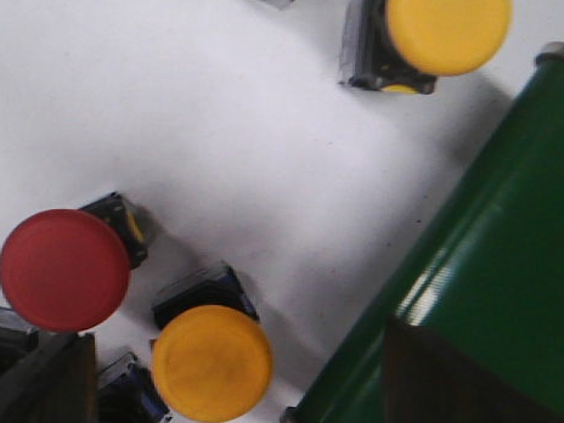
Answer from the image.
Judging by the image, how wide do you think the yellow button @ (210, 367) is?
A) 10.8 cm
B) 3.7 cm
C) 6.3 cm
B) 3.7 cm
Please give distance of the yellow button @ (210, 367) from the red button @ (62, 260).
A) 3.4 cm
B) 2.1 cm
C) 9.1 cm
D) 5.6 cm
D) 5.6 cm
